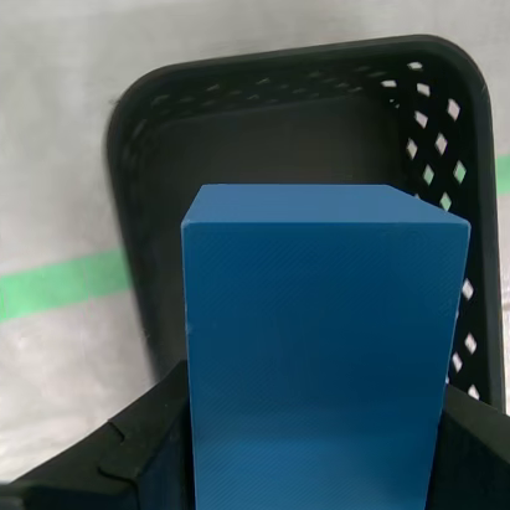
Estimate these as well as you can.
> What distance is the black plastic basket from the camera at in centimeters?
21.2
